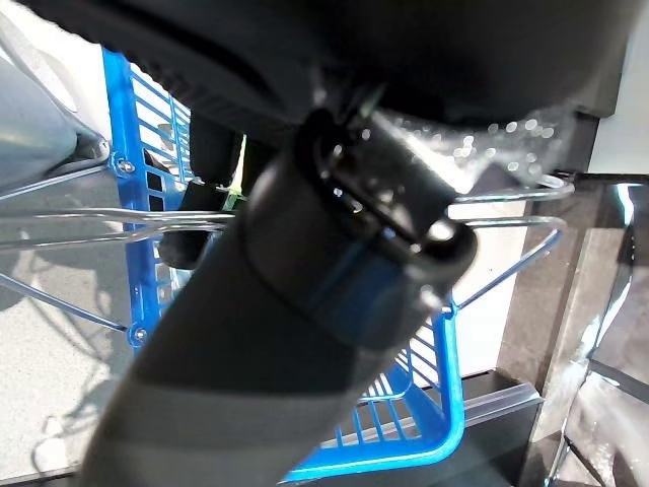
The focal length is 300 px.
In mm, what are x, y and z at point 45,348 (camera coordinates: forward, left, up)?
(467, 430, -140)

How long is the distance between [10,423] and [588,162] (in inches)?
45.90

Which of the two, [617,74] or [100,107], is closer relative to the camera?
[100,107]

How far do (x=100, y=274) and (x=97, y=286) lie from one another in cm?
2.0

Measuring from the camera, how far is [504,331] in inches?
36.06

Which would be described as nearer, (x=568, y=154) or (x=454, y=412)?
(x=454, y=412)

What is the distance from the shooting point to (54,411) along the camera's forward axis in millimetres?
495

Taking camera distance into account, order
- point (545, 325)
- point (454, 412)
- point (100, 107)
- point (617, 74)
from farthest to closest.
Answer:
1. point (545, 325)
2. point (617, 74)
3. point (100, 107)
4. point (454, 412)

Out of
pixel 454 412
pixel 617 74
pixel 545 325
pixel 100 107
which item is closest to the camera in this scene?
pixel 454 412

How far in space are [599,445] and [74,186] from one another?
52.85 inches

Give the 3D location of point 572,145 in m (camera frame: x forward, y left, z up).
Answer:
(0.605, -0.491, 0.222)

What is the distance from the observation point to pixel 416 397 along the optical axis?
293mm

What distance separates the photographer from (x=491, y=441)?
0.759 metres

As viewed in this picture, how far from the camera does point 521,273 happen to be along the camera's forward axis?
33.85 inches

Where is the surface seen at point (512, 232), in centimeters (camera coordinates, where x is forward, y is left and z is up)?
(82.6, -50.5, 6.6)

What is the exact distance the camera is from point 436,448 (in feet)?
0.804

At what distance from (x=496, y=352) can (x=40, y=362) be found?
1.075 metres

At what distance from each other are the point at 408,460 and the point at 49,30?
0.597 metres

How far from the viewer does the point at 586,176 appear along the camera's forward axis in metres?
0.664

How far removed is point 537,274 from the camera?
822 millimetres

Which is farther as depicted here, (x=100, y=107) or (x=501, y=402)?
(x=501, y=402)

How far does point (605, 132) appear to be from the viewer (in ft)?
2.021

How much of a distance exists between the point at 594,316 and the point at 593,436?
0.354m
